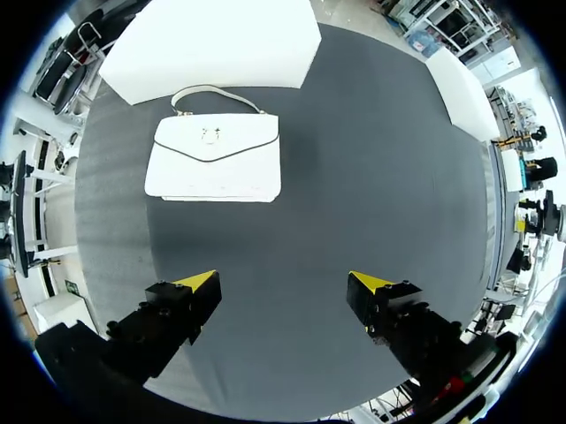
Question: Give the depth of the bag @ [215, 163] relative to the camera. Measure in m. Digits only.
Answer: 0.235

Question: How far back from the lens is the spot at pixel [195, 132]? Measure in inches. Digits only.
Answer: 9.1

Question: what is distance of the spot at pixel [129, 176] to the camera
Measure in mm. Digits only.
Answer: 269

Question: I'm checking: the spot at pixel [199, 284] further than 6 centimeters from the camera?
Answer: yes

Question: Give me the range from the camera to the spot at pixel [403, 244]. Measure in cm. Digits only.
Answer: 35.6

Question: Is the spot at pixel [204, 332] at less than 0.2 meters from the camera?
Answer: no

